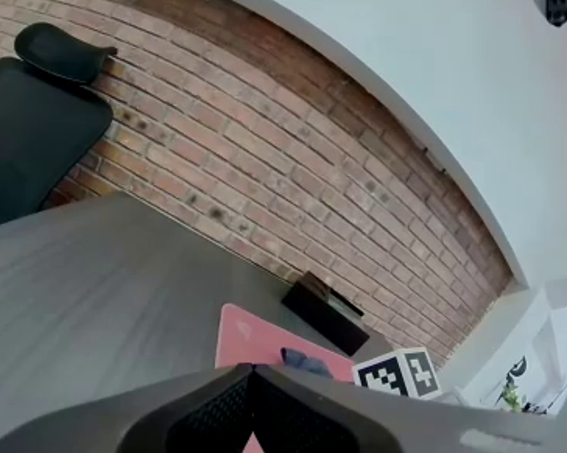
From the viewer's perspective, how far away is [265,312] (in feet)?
1.715

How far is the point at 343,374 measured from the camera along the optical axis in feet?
1.537

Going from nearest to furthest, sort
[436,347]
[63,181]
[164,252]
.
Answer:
[164,252] → [63,181] → [436,347]

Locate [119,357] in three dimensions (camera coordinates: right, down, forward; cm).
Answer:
(-18.1, 14.5, 19.7)

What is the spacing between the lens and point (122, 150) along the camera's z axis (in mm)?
612

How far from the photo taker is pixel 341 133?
2.405 feet

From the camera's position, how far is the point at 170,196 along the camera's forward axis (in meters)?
0.675

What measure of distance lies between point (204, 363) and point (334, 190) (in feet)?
2.109

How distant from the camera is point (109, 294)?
26.6 centimetres

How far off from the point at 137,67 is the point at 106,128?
238 millimetres

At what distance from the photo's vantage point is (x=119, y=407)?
0.161ft

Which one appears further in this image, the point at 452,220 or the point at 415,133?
the point at 452,220

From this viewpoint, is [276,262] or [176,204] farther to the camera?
[276,262]

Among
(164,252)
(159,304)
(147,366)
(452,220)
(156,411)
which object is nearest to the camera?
(156,411)

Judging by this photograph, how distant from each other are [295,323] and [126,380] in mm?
437

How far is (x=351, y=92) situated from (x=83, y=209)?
0.813 meters

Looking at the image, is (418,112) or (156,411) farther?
(418,112)

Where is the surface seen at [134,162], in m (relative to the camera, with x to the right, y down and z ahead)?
(-0.449, -0.208, 0.629)

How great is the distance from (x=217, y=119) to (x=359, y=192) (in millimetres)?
506

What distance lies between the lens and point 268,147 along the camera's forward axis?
27.64 inches

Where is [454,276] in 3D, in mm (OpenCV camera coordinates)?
(795, 211, 972)

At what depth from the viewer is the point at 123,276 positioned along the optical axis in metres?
0.320

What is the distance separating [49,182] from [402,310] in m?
1.329
